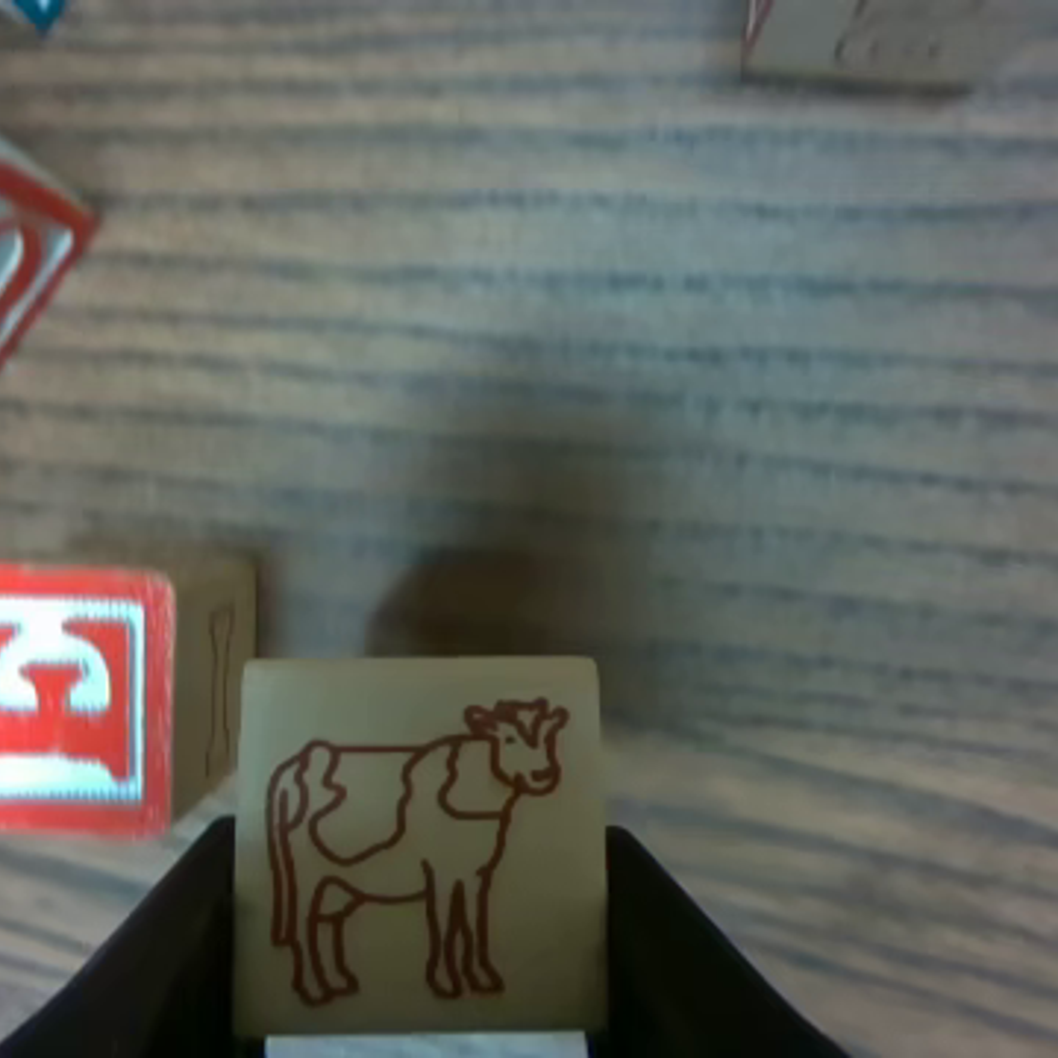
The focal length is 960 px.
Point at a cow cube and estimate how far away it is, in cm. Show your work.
Pixel: (421, 871)
Edge pixels: (236, 847), (603, 847)
Size in pixels = 603 - 236 = 367 px
Physical size ≈ 3.0 cm
Distance = focal length * physical size / size in pixels = 960 * 3.0 / 367 = 7.8 cm
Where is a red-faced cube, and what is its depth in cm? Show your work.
Pixel: (83, 662)
Edge pixels: (88, 571), (88, 833)
Size in pixels = 833 - 571 = 262 px
Physical size ≈ 2.9 cm
Distance = focal length * physical size / size in pixels = 960 * 2.9 / 262 = 10.6 cm
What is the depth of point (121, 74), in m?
0.13
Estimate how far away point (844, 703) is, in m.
0.13
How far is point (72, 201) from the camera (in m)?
0.12
